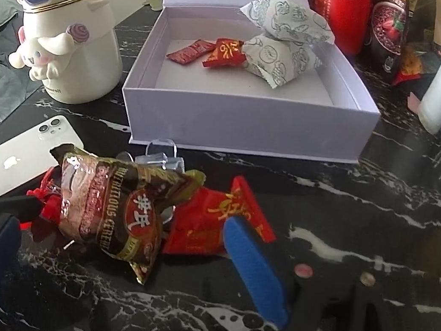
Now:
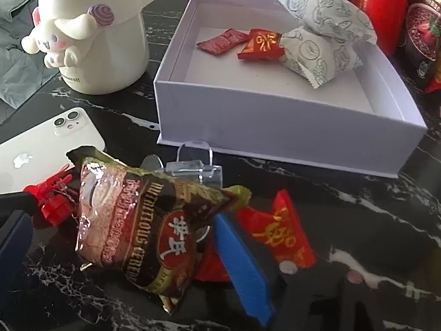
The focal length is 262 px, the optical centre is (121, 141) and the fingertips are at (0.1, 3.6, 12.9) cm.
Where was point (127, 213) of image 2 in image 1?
[99, 193]
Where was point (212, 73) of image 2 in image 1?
[179, 80]
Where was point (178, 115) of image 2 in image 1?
[146, 117]
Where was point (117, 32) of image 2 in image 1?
[92, 47]
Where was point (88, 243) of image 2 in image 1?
[68, 219]
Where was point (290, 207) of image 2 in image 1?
[245, 190]
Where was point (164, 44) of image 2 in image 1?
[136, 56]
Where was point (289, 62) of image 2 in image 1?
[250, 66]
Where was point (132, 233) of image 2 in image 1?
[103, 209]
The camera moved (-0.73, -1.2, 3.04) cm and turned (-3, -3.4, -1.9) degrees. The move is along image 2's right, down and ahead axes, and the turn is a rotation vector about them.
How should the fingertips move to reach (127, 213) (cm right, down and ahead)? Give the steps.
Match in image 1: (99, 193)
Lens distortion: small
With the camera's turn undone = (99, 193) rotated by (3, 3.4, 1.9) degrees = (113, 178)
Shift in y = 178 − 213 = -35 px
Pixels from centre = 178 − 141 = 37 px
Depth = (focal length × move down − pixels from centre × move ahead) ÷ shift = (262 × (-1.2) − 37 × 3.04) ÷ (-35) = (-314.4 − 112.48) ÷ (-35) = -426.88 ÷ (-35) = 12.2 cm
Right of the camera = (x − centre x) × depth ÷ focal length = (127 − 121) × 12.2 ÷ 262 = 0.3 cm
Down from the camera = (y − centre y) × depth ÷ focal length = (213 − 141) × 12.2 ÷ 262 = 3.4 cm
Offset = (right, down, depth) − fingertips = (0.3, 3.4, 12.2) − (0.1, 3.6, 12.9) = (0.2, -0.2, -0.7) cm
Would closing now pinch that exact spot? yes
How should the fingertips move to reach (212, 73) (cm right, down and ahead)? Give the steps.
Match in image 1: (179, 80)
Lens distortion: too large to triangulate
Depth ≈ 25.5 cm
Right of the camera ≈ 9.5 cm
Down from the camera ≈ -7.1 cm
Offset = (right, down, depth) − fingertips = (9.5, -7.1, 25.5) − (0.1, 3.6, 12.9) = (9.4, -10.7, 12.6) cm
Would closing now pinch that exact spot? no
